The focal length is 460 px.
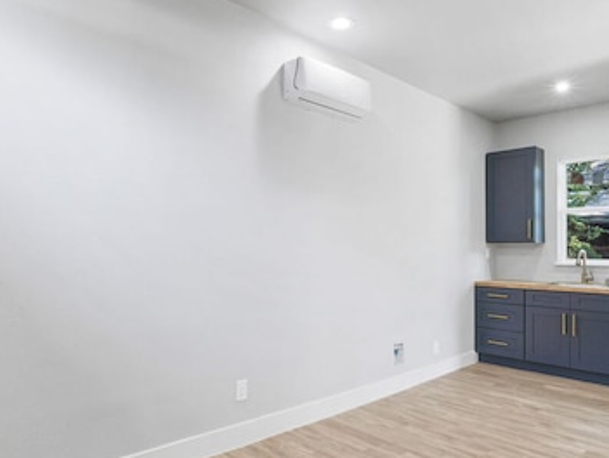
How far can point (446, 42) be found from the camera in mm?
3536

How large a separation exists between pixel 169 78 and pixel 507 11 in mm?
2222

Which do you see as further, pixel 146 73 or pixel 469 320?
pixel 469 320

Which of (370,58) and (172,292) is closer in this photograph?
(172,292)

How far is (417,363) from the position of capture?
4.34 m

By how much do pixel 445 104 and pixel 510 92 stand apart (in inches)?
24.3

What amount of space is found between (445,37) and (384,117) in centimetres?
85

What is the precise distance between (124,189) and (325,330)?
1.81 m

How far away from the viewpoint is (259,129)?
3.08 metres

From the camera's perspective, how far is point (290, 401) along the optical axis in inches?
125

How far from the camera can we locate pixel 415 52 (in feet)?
12.2

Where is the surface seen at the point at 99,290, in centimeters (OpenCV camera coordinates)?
(-106, 32, 230)

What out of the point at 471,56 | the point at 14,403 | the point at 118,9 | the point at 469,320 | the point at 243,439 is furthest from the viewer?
the point at 469,320

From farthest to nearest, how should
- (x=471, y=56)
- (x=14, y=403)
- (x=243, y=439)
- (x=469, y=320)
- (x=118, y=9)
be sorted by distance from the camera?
(x=469, y=320)
(x=471, y=56)
(x=243, y=439)
(x=118, y=9)
(x=14, y=403)

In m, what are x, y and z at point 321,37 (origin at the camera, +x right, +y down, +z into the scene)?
(0.12, -1.42, 3.44)

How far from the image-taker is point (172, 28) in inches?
104

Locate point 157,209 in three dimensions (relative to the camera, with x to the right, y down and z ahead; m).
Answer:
(-0.83, -0.11, 2.54)

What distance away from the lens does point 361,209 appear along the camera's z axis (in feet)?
12.6

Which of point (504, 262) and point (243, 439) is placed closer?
point (243, 439)

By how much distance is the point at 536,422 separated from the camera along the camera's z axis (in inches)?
132

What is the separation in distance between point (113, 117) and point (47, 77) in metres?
0.35

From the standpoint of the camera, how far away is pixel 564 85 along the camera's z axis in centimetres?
442

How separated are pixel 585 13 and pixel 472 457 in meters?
2.91
